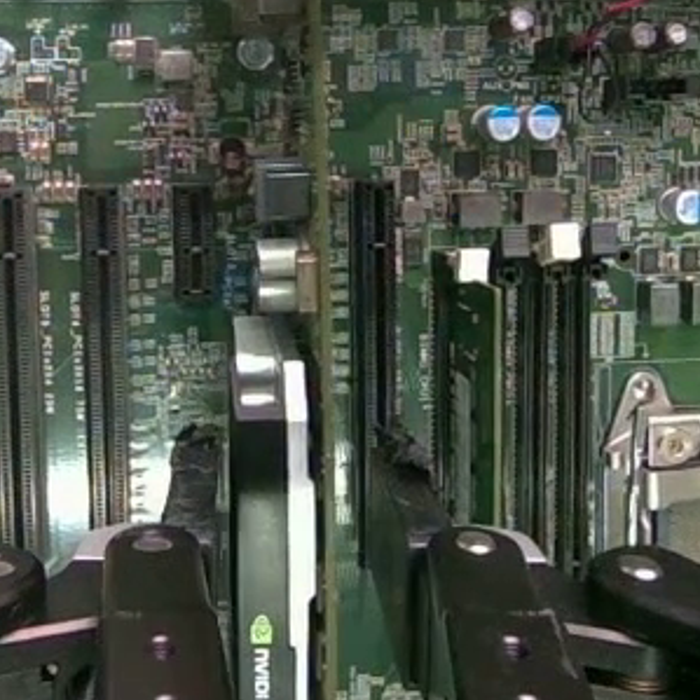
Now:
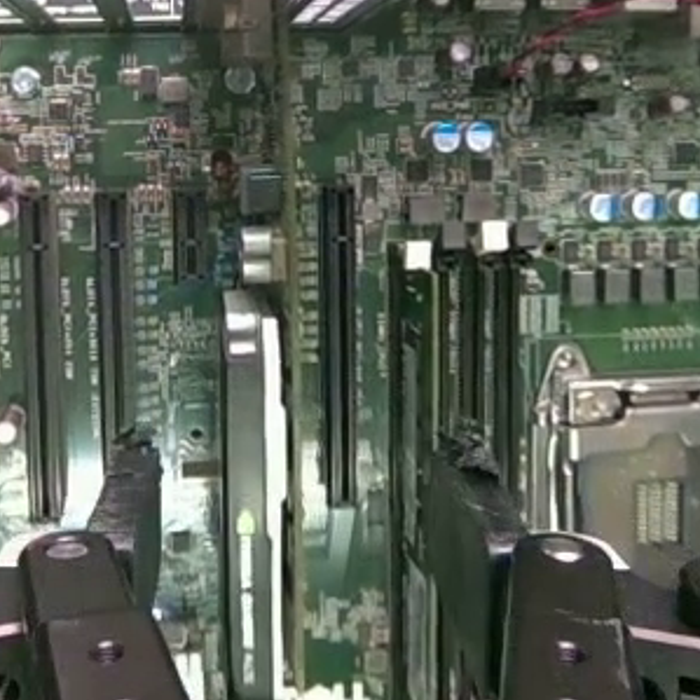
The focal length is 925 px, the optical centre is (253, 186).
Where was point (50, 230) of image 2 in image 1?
[26, 235]
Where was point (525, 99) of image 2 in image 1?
[596, 78]
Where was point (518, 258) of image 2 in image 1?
[591, 268]
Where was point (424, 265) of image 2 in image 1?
[480, 277]
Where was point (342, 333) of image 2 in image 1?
[379, 358]
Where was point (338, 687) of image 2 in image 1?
out of view
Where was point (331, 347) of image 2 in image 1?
[365, 375]
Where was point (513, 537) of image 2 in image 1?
on the gripper
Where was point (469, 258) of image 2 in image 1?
[532, 268]
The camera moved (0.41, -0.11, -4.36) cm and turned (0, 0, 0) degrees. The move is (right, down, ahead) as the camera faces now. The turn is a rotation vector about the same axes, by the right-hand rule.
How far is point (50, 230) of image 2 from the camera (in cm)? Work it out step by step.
In image 1: (26, 235)
Lens distortion: small
Corrected for the turn = (26, 235) rotated by (0, 0, 0) degrees = (26, 235)
Disparity in x = 26 − 50 = -24 px
Pixels from centre = 26 − 253 = -227 px
Depth = (focal length × move right − pixels from centre × move ahead) / disparity = (925 × 0.41 − (-227) × (-4.36)) / (-24) = (379.25 − 989.72) / (-24) = -610.47 / (-24) = 25.4 cm
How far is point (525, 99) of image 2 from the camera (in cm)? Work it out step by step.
In image 1: (596, 78)
Lens distortion: small
Corrected for the turn = (596, 78) rotated by (0, 0, 0) degrees = (596, 78)
Disparity in x = 596 − 525 = 71 px
Pixels from centre = 596 − 253 = 343 px
Depth = (focal length × move right − pixels from centre × move ahead) / disparity = (925 × 0.41 − 343 × (-4.36)) / 71 = (379.25 − (-1495.48)) / 71 = 1874.73 / 71 = 26.4 cm
